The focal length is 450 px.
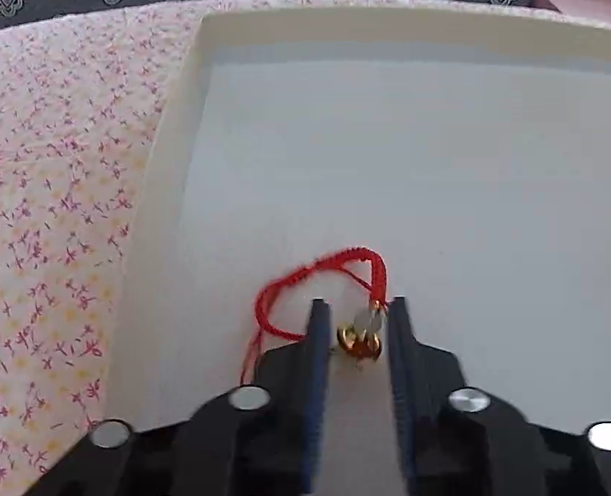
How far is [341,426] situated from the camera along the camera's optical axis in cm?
13.2

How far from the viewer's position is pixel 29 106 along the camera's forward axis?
23.2cm

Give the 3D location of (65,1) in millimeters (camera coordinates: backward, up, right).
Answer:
(-507, 331, -352)

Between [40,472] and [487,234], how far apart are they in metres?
0.19

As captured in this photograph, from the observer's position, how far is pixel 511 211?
17.2 centimetres

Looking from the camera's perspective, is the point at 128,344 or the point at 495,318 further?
the point at 495,318

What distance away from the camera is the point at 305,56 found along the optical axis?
0.752 ft

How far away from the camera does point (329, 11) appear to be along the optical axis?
8.29 inches

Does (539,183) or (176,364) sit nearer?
(176,364)

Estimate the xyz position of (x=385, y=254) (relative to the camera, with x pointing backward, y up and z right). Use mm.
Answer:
(-164, -3, 29)

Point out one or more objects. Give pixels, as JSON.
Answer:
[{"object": "red bracelet", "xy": [314, 278]}]

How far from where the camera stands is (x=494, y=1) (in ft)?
1.71

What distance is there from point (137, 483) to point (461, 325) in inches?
4.60

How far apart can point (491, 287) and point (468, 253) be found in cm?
1.6

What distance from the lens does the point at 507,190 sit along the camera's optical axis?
17.8cm

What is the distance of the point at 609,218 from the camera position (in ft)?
0.55

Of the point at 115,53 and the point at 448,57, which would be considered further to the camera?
the point at 115,53

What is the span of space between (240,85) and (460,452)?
0.20 m
